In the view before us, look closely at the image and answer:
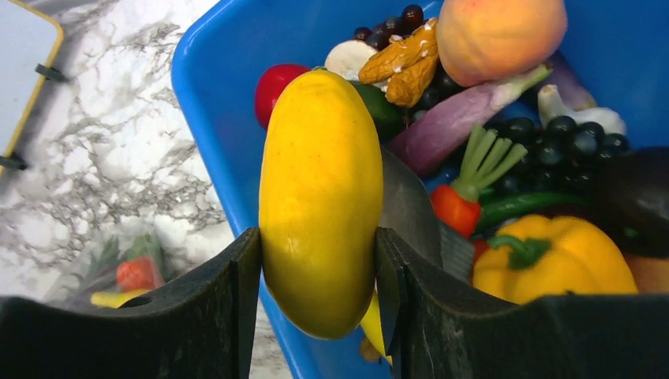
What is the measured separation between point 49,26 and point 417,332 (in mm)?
659

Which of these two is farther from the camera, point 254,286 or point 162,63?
point 162,63

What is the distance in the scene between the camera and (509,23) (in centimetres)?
19.5

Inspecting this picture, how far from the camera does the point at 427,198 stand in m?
0.24

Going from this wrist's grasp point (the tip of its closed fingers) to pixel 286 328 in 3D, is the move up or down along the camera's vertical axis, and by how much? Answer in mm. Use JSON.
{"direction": "down", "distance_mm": 71}

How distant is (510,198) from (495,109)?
2.48 inches

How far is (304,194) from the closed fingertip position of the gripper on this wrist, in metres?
0.03

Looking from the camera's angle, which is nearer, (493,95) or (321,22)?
(493,95)

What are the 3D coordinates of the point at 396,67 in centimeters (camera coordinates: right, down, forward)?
(4.6, -9.7, 26.6)

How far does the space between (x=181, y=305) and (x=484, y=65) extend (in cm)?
21.6

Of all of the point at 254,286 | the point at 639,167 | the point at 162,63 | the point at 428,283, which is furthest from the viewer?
the point at 162,63

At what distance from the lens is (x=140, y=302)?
0.07 meters

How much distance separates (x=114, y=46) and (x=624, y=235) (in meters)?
0.62

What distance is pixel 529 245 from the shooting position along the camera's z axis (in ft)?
0.64

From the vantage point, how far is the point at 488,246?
0.22 m

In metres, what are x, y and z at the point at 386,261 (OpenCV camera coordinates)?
(0.015, 0.022, 0.107)

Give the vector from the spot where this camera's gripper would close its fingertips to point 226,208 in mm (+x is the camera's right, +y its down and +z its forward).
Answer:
(-74, -7, 100)

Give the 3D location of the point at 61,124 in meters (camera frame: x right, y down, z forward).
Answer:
(-0.419, -0.103, 0.513)

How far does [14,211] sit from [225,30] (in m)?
0.51

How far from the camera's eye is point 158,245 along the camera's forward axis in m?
0.42

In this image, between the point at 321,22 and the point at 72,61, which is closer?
the point at 321,22

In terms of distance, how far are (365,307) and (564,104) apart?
234 mm

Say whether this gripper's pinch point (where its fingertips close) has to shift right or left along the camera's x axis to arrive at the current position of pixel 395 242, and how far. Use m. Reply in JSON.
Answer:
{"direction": "right", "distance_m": 0.027}

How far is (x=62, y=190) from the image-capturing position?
49.6 cm

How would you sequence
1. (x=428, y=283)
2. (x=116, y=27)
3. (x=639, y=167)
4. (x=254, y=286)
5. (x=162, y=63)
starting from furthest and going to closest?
(x=116, y=27) > (x=162, y=63) > (x=639, y=167) > (x=254, y=286) > (x=428, y=283)

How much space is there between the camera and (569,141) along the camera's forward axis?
0.750 ft

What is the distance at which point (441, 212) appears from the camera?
0.24 metres
